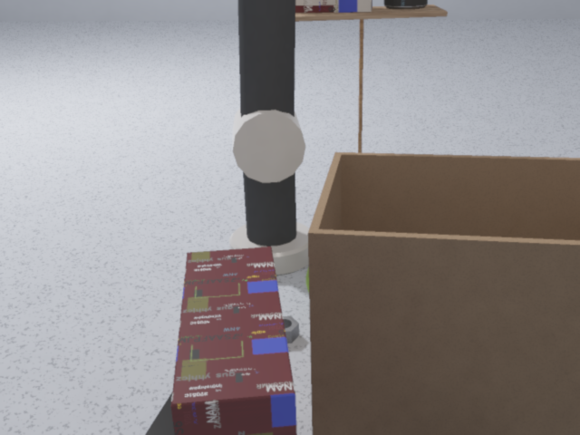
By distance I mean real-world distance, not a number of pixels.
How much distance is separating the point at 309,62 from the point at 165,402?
1.850 metres

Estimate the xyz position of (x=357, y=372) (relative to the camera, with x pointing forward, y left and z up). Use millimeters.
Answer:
(547, -57, -130)

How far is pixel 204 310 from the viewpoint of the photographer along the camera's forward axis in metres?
0.376

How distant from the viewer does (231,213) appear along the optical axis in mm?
1100

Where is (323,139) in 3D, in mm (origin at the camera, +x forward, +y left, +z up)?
(1472, -77, 177)

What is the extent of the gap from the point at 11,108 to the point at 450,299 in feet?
5.410

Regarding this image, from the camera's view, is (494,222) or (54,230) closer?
(494,222)

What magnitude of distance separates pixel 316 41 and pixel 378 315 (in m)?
2.388

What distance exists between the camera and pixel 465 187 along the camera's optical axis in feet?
2.188

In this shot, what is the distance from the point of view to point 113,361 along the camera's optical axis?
72.8 centimetres

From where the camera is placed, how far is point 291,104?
2.758 ft

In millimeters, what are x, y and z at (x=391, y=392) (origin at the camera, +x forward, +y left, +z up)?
(550, -86, -148)

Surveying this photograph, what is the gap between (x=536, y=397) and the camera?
0.528 meters

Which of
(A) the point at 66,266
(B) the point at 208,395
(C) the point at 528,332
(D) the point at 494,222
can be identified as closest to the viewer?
(B) the point at 208,395

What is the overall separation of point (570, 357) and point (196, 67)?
78.11 inches

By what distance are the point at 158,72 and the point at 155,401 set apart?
174.3 centimetres

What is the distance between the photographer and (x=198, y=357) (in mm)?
335

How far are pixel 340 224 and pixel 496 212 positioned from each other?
0.529 ft

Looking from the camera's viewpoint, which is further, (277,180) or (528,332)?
(277,180)

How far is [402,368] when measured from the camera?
1.766 ft

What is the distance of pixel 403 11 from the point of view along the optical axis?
96.0cm

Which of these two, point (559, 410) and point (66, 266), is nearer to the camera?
point (559, 410)

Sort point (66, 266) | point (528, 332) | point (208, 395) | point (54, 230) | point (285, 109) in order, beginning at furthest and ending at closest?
point (54, 230), point (66, 266), point (285, 109), point (528, 332), point (208, 395)
